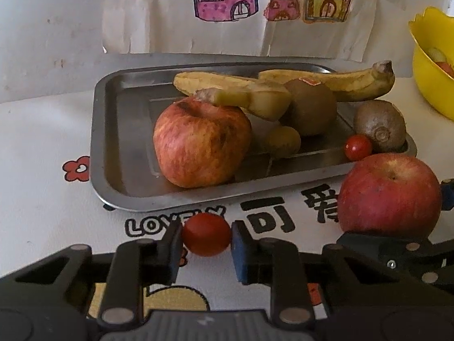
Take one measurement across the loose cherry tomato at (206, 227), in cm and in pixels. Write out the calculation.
Physical size ≈ 2.3 cm
Endpoints: (206, 212), (206, 256)
Size in pixels = 256 - 212 = 44 px
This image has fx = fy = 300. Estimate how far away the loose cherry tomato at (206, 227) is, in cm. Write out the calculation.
Distance = focal length × physical size / size in pixels = 300 × 2.3 / 44 = 15.7 cm
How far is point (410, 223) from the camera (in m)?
0.132
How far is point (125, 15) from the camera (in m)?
0.286
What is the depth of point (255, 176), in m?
0.225
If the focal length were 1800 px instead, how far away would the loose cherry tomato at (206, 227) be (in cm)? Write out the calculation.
Distance = focal length × physical size / size in pixels = 1800 × 2.3 / 44 = 94.1 cm
